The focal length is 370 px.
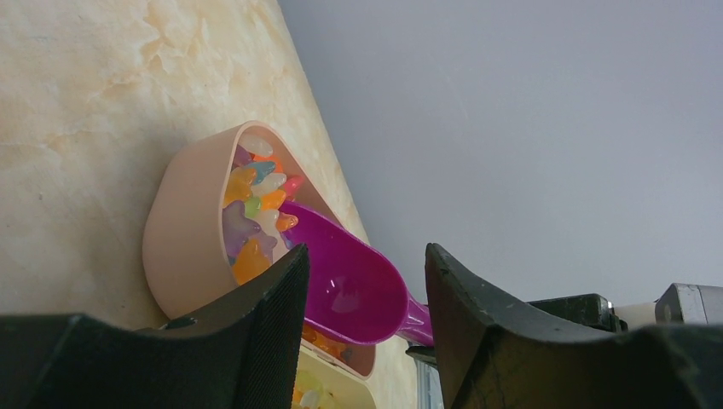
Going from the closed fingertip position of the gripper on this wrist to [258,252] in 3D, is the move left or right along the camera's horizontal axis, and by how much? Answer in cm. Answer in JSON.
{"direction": "left", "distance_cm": 4.7}

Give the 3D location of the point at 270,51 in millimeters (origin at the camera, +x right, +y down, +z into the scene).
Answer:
(-87, -138, 331)

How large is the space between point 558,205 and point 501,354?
523mm

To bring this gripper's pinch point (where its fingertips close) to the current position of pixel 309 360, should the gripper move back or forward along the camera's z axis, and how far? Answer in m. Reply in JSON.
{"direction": "forward", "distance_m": 0.030}

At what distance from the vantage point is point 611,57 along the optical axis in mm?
432

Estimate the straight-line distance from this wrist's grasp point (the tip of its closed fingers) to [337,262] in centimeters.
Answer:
8.2

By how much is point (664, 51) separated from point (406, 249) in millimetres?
411

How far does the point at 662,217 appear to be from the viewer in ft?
1.689

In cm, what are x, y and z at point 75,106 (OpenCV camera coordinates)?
(-11.0, -3.7, 13.7)

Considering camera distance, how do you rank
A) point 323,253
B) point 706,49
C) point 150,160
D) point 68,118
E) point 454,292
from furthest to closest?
point 706,49
point 323,253
point 150,160
point 68,118
point 454,292

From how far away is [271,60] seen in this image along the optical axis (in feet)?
1.078

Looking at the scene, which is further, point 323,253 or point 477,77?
point 477,77

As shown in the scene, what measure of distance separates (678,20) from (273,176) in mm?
495

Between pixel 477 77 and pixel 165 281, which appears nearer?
pixel 165 281

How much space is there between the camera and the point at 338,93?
0.480 m

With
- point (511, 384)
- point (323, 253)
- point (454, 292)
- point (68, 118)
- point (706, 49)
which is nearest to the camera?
point (511, 384)

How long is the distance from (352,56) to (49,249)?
40.7 centimetres

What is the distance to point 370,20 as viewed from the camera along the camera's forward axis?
0.440 m

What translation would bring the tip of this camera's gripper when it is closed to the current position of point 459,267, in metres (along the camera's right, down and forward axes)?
(0.029, 0.000, -0.035)

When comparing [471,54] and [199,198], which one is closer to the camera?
[199,198]

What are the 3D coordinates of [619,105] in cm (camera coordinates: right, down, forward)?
(31.5, -12.5, 45.6)

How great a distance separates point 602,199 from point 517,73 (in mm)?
223

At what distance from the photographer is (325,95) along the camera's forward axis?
0.481 meters

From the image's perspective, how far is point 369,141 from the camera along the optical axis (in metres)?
0.507

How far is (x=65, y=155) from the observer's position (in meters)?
0.128

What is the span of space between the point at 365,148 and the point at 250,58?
9.55 inches

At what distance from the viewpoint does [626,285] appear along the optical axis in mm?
572
